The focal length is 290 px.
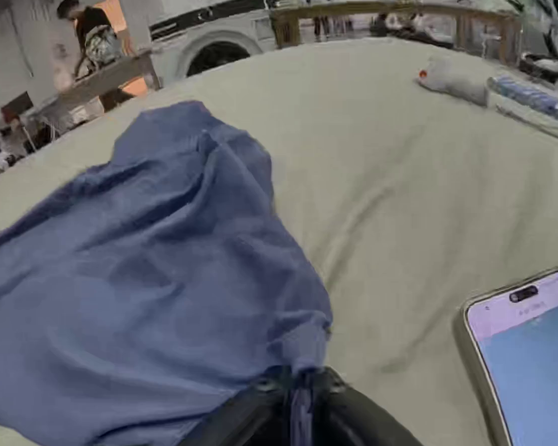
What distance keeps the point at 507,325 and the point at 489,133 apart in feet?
0.68

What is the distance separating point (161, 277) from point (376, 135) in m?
0.23

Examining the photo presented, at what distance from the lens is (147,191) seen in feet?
1.03

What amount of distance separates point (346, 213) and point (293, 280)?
0.06 meters

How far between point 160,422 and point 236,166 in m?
0.22

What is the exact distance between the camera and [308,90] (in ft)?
1.31

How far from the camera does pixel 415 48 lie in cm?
61.6

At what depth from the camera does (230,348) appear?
16.6cm

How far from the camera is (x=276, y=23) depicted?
1.22 metres

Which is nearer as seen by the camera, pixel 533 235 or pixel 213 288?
pixel 533 235

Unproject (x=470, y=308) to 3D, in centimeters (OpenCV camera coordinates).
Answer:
(8.3, 3.6, 10.1)

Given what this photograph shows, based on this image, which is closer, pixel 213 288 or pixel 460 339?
pixel 460 339

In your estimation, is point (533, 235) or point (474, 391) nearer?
point (474, 391)

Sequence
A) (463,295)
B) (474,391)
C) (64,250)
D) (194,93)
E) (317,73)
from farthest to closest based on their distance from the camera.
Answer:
1. (194,93)
2. (317,73)
3. (64,250)
4. (463,295)
5. (474,391)

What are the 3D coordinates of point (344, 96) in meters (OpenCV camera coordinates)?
(0.083, -0.167, 0.347)

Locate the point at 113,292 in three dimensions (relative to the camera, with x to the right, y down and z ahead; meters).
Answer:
(-0.143, 0.056, 0.213)

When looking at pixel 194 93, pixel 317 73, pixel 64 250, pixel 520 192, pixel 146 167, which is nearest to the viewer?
pixel 520 192

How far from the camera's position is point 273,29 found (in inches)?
48.45

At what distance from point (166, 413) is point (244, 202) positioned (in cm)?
17.3

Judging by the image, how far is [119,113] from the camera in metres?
0.74

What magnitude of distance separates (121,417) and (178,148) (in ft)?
1.02

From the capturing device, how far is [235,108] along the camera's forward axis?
0.40 metres

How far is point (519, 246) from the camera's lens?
11.9 centimetres
